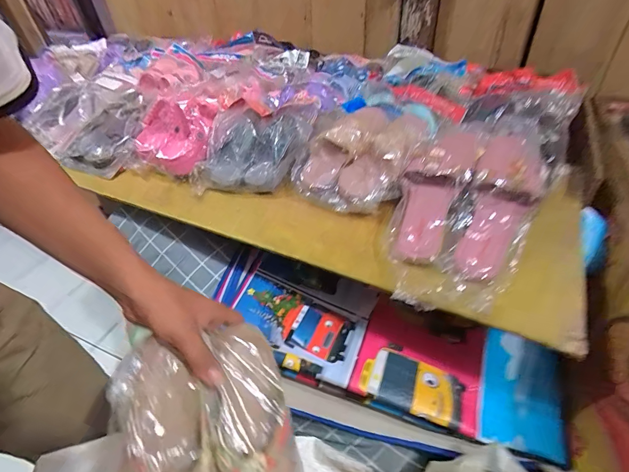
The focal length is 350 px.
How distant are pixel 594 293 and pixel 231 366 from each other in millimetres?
604

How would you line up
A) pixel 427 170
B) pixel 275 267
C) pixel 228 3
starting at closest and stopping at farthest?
pixel 427 170 < pixel 275 267 < pixel 228 3

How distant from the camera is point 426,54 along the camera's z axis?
878 millimetres

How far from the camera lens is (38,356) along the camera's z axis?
1.623ft

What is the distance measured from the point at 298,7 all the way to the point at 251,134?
2.377ft

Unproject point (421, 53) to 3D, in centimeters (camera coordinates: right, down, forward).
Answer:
(27.3, -46.4, 88.1)

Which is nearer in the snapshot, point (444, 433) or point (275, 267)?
point (444, 433)

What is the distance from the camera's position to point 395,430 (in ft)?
1.933

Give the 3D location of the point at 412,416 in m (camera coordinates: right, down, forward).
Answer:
(0.161, 0.296, 0.567)

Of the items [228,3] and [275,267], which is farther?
[228,3]

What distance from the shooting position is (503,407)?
1.818 ft

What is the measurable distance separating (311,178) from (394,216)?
0.162 meters

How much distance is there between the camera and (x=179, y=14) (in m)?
1.301

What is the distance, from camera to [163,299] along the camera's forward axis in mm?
331

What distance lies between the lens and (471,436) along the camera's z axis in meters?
0.539

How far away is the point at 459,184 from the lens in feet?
1.670

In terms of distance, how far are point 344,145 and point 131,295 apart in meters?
0.418

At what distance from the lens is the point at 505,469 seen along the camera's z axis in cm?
46.6

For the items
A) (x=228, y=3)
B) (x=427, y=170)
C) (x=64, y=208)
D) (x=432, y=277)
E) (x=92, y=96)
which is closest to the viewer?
(x=64, y=208)

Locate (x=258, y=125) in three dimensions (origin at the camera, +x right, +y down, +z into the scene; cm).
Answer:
(-10.8, -21.4, 67.0)

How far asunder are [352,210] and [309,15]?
0.903 meters

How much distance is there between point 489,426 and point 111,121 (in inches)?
38.29
